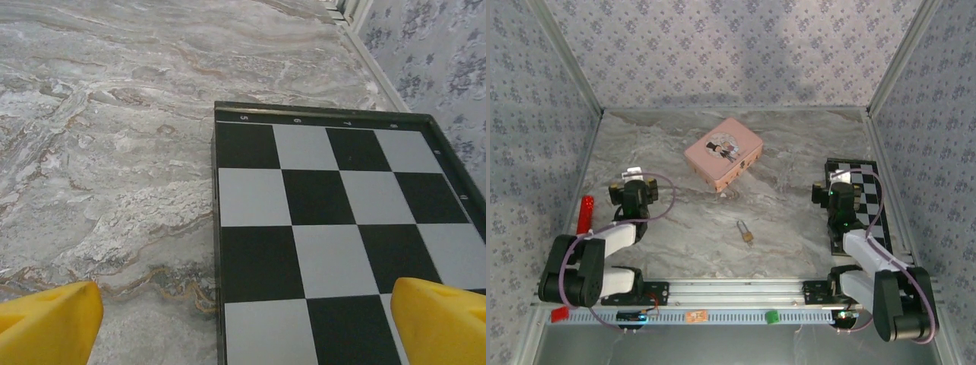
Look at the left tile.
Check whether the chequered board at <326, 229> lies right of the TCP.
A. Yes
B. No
A. Yes
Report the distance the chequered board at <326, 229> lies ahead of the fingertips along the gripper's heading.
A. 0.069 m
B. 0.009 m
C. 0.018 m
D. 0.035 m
A. 0.069 m
